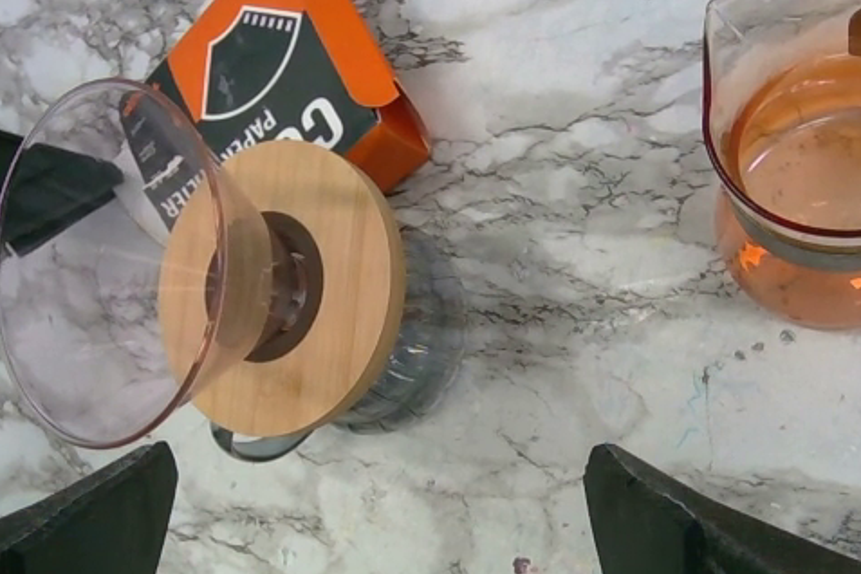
What distance along the pointing axis separates the jaws from the orange filter box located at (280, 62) in millimetres? Just the number. 266
is the gripper right of the orange filter box yep
